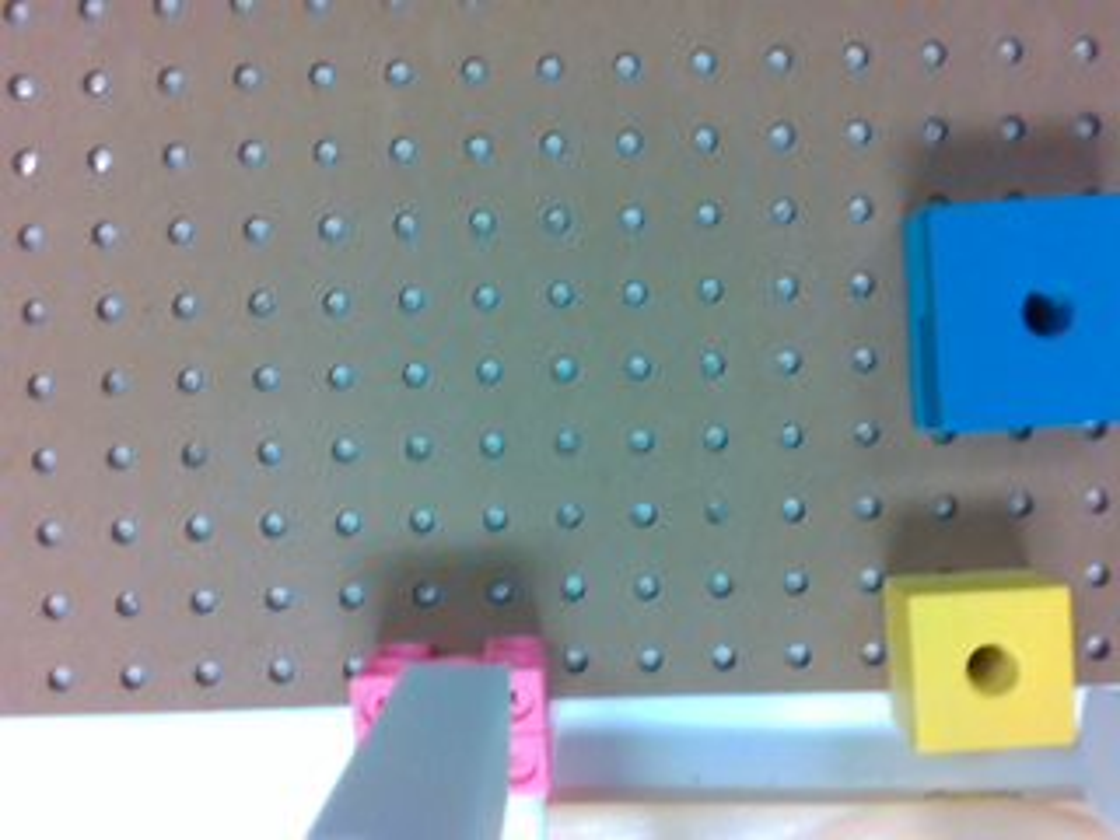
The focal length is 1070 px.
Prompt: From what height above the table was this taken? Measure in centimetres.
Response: 36.2 cm.

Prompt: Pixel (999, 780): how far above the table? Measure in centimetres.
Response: 0.0 cm.

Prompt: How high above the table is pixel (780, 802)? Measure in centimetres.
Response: 1.6 cm.

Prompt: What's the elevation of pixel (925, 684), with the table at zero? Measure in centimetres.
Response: 2.9 cm.

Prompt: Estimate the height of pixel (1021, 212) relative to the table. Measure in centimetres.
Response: 2.9 cm.

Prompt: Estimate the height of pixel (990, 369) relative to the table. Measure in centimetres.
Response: 3.0 cm.

